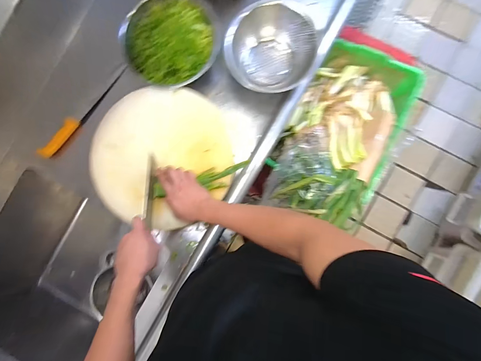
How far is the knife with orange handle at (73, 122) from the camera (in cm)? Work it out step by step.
Edges: (126, 66), (41, 158)
Physical span ≈ 36.8 cm
Span in pixels = √((126 − 41)² + (158 − 66)²) = 125 px
Focal length ≈ 240 px
Depth = focal length × physical span ÷ span in pixels = 240 × 36.8 ÷ 125 = 70.7 cm
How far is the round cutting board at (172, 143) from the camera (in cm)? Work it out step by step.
Edges: (89, 158), (234, 158)
Physical span ≈ 36.7 cm
Span in pixels = 234 − 89 = 145 px
Depth = focal length × physical span ÷ span in pixels = 240 × 36.7 ÷ 145 = 60.7 cm
